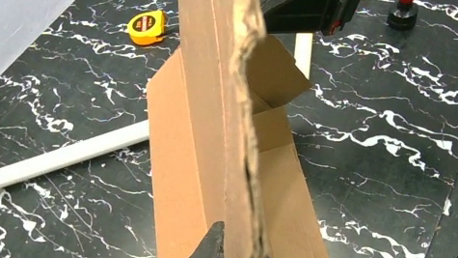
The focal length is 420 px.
Question: Which side of the frame should the arm head for if it wants to avoid the yellow tape measure: left or right?
Answer: right

Question: To back away from the yellow tape measure, should the gripper move toward the right or left side of the image?
Answer: right

